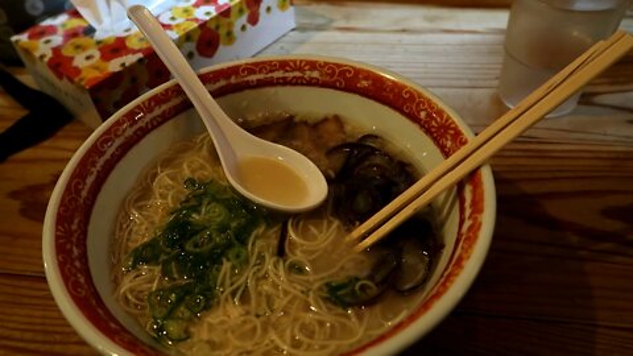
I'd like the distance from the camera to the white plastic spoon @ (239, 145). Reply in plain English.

Measured from the camera, the white plastic spoon @ (239, 145) is 46.1 centimetres away.

